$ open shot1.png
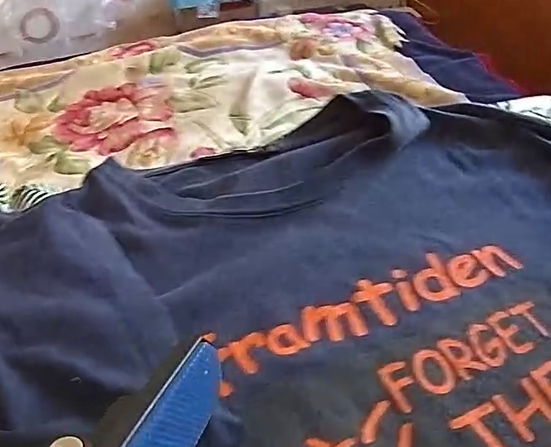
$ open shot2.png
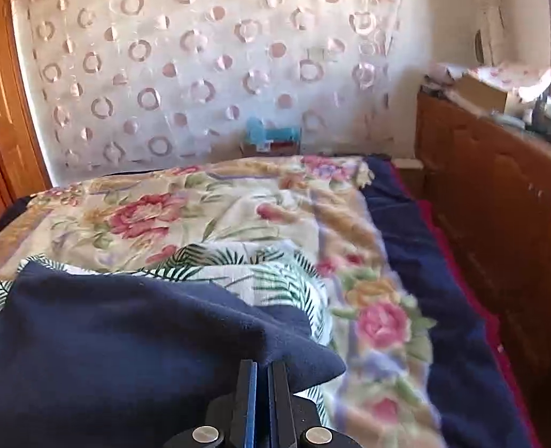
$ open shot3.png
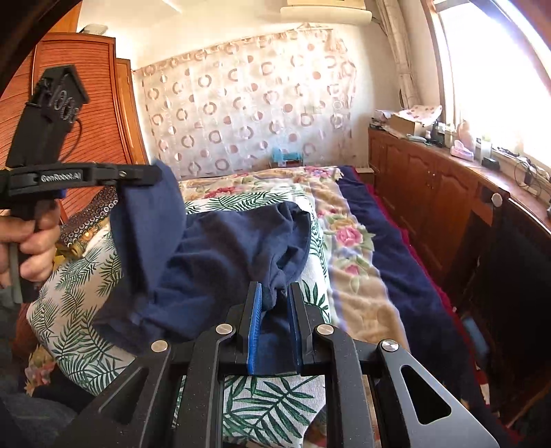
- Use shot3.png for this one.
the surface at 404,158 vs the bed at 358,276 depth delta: 27.1 inches
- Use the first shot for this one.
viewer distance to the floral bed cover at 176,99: 39.7 inches
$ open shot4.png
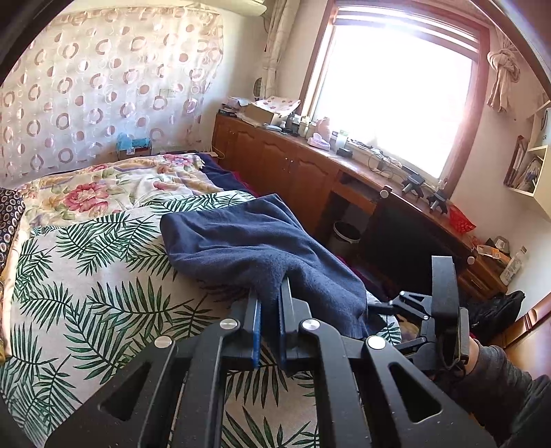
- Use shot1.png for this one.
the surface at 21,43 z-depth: 66.8 inches
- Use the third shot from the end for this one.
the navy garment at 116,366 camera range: 5.1 inches
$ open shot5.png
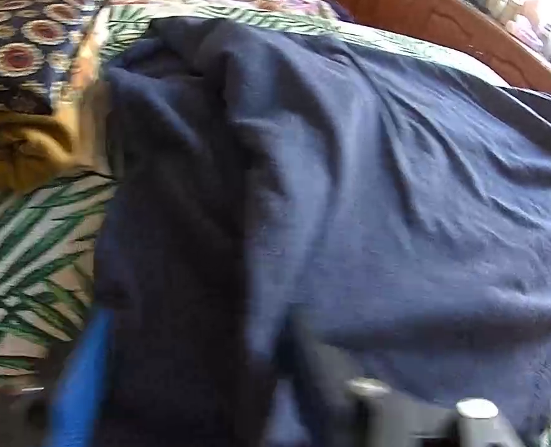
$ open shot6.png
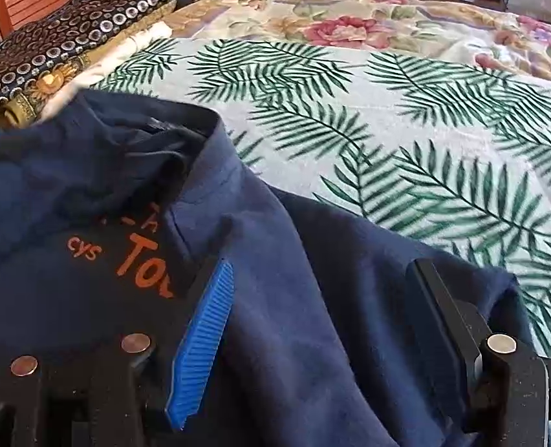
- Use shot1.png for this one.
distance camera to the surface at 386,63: 43.6 inches
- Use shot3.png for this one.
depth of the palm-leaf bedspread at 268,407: 5.5 inches
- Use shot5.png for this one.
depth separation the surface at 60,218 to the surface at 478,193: 3.2 inches
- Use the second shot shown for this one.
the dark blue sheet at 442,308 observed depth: 22.9 inches
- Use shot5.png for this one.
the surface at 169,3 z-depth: 37.4 inches
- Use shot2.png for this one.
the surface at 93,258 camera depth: 30.8 inches
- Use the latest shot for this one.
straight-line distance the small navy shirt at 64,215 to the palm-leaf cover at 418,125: 10.4 inches
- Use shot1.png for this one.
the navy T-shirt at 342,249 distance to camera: 11.4 inches
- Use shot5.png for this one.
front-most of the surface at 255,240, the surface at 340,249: The surface at 255,240
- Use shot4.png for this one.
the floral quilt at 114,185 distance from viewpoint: 32.4 inches
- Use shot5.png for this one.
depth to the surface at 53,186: 5.6 inches
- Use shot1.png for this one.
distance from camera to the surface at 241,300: 10.4 inches
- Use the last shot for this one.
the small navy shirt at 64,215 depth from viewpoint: 9.6 inches
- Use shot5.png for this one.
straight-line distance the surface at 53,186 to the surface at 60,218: 0.7 inches
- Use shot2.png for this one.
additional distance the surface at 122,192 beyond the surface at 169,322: 40.3 inches
